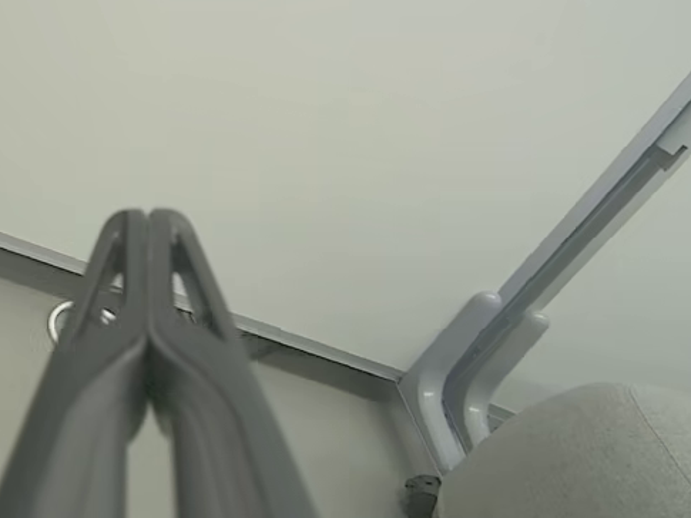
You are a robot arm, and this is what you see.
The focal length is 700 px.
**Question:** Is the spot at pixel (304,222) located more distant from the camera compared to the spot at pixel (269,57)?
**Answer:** Yep.

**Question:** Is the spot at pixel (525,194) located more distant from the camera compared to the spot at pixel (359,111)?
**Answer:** Yep.

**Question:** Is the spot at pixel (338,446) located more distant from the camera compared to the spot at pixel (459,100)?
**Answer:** Yep.

